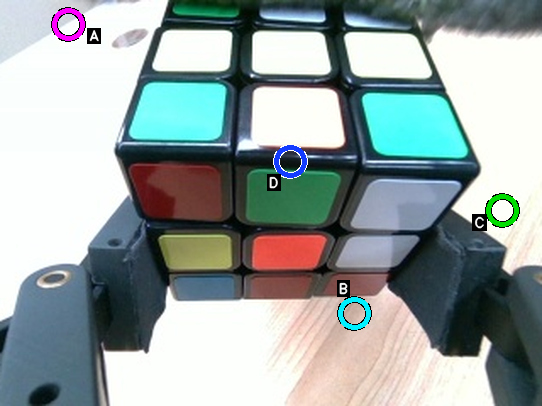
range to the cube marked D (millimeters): 54
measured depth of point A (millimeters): 1402
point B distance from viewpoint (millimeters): 178
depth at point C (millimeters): 202
